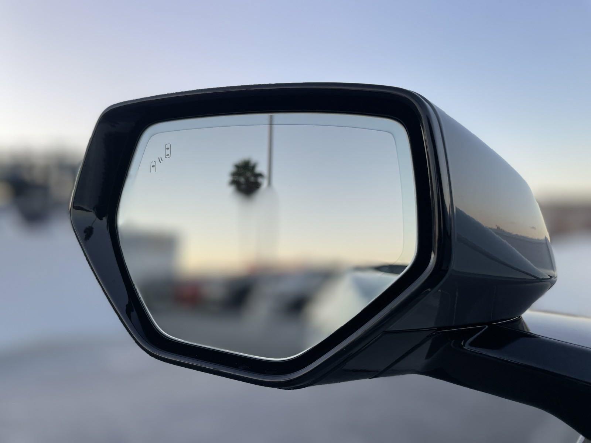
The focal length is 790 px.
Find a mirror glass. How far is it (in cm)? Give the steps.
Position in the image: (266, 226)
Endpoints: (124, 254), (412, 195)
Apparent size = √((412 − 124)² + (254 − 195)²) = 294 px
Physical size ≈ 19.0 cm
Depth = focal length × physical size / apparent size = 790 × 19.0 / 294 = 51.1 cm
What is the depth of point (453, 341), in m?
0.415
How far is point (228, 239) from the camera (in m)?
0.533
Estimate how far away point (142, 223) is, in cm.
59.3
